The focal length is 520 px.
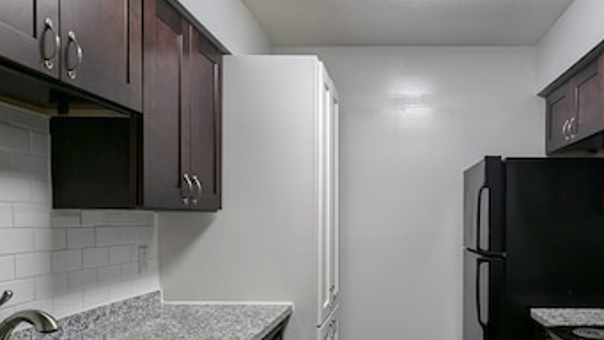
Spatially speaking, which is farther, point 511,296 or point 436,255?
point 436,255

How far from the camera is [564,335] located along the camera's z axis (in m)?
1.82

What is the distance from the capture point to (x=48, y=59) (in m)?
1.43

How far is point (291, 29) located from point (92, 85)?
77.4 inches

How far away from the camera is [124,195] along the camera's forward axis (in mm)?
1897

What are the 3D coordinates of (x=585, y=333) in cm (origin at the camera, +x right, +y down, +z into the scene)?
(109, 63, 181)

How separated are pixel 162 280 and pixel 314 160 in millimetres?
963

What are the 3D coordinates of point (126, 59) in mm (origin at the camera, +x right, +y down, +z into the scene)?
(-534, -339, 1829)

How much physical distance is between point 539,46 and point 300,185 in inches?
75.7

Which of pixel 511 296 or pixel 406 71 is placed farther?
pixel 406 71

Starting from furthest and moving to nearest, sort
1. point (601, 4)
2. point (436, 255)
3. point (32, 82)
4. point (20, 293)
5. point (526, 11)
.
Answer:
1. point (436, 255)
2. point (526, 11)
3. point (601, 4)
4. point (20, 293)
5. point (32, 82)

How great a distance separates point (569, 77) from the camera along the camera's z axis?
110 inches

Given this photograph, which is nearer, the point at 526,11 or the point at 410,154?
the point at 526,11

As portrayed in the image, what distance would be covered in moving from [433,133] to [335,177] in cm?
79

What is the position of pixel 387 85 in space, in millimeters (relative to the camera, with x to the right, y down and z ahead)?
(586, -557, 3534)

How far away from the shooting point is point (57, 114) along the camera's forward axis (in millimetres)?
1917

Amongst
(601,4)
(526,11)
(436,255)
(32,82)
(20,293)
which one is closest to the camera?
(32,82)

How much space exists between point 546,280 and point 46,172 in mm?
2112

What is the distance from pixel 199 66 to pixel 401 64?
155 centimetres

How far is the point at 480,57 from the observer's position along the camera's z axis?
3.44 m

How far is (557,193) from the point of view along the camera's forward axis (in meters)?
2.35

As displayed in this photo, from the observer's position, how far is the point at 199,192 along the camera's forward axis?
2370 mm

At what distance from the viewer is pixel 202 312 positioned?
8.23 feet
